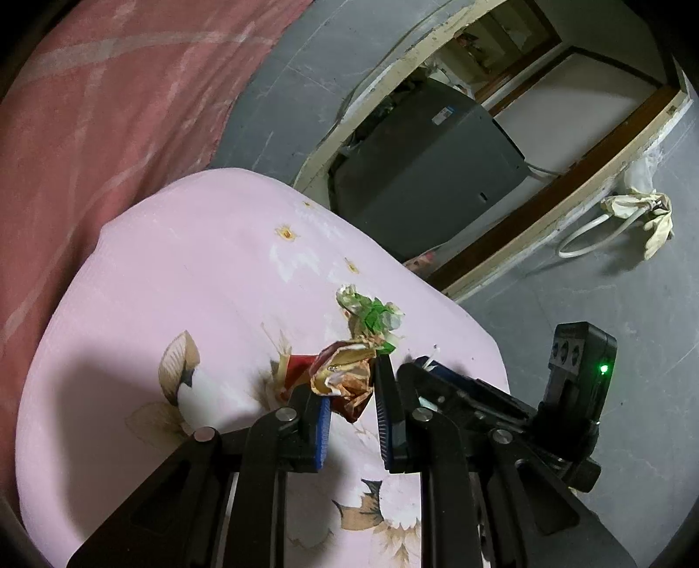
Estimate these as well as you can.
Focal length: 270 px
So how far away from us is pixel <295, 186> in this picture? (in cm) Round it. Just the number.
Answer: 59
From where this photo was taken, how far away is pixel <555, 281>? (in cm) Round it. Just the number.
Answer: 77
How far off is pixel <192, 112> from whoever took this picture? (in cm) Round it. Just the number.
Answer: 19
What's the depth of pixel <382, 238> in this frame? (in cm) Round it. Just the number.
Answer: 122
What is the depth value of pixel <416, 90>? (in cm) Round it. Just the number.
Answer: 102
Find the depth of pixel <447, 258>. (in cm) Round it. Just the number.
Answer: 122
